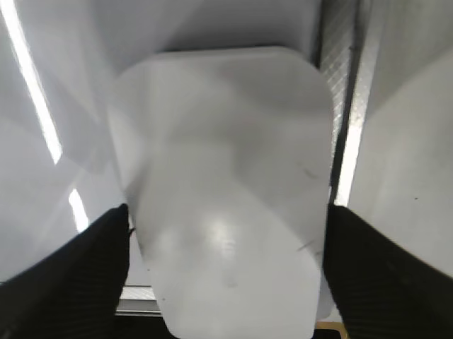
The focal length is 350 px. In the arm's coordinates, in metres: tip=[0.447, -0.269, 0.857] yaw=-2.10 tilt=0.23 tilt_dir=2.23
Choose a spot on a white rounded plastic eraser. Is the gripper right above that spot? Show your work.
White rounded plastic eraser: pixel (226, 177)
Spot straight below the gripper: (224, 229)
Error right in the picture ≈ 0.001 m
Error up in the picture ≈ 0.022 m
Picture right, in the arm's axes = (cos(yaw), sin(yaw)) = (cos(-2.10), sin(-2.10)) = (-0.505, -0.863)
Picture up, in the arm's axes = (-sin(yaw), cos(yaw)) = (0.863, -0.505)
Move = error right × picture right + error up × picture up = 0.001 × (-0.505, -0.863) + 0.022 × (0.863, -0.505) = (0.018, -0.012) m
New position = tip + move = (0.447, -0.269) + (0.018, -0.012) = (0.465, -0.281) m
Distance to move = √(0.018² + (-0.012)²) = 0.022 m
Lined up (within 0.02 m)? 0.022 ≥ 0.02, so no
